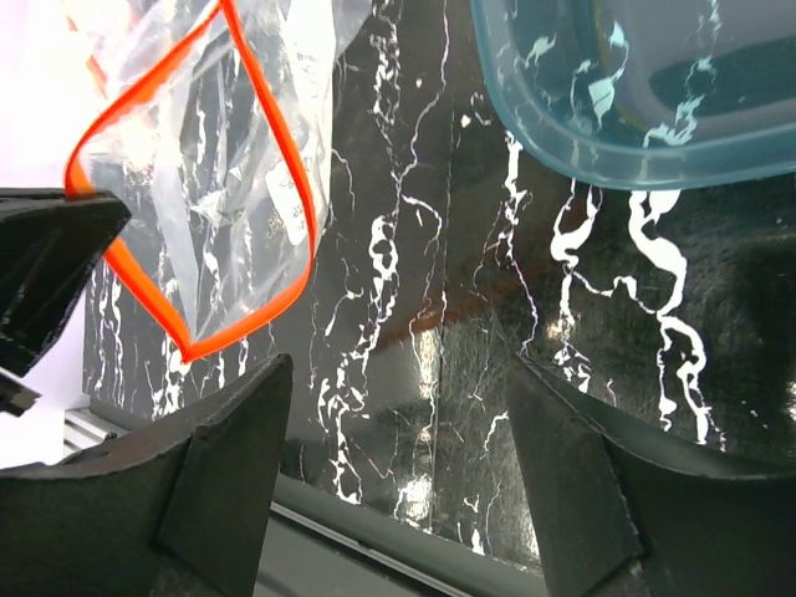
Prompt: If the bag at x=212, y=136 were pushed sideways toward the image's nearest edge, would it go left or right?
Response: left

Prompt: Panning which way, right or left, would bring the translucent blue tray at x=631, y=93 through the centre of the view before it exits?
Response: right

